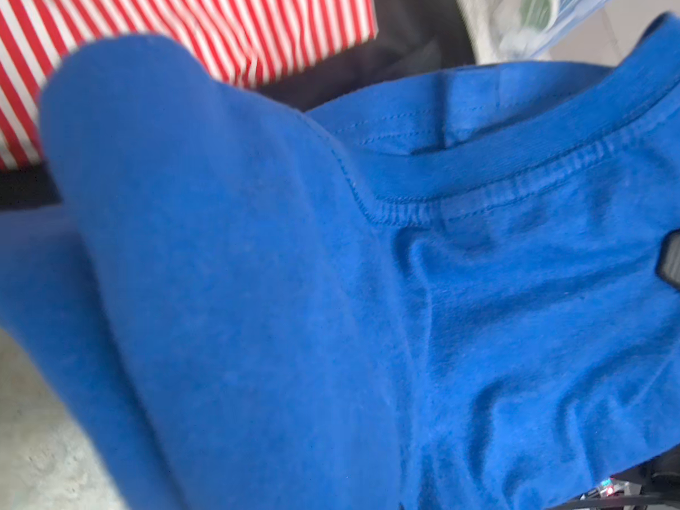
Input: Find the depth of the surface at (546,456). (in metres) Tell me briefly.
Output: The surface at (546,456) lies at roughly 0.136 metres from the camera.
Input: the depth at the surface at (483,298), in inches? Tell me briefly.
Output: Seen from the camera, the surface at (483,298) lies at a depth of 5.3 inches.
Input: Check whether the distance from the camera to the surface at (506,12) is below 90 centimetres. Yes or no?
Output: Yes
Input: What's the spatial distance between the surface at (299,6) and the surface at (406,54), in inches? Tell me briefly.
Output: The real-world distance between the surface at (299,6) and the surface at (406,54) is approximately 3.2 inches.
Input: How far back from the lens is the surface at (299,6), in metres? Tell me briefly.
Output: Measured from the camera, the surface at (299,6) is 0.265 metres away.
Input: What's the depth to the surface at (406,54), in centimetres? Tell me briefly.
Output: The surface at (406,54) sits 29.0 centimetres from the camera.
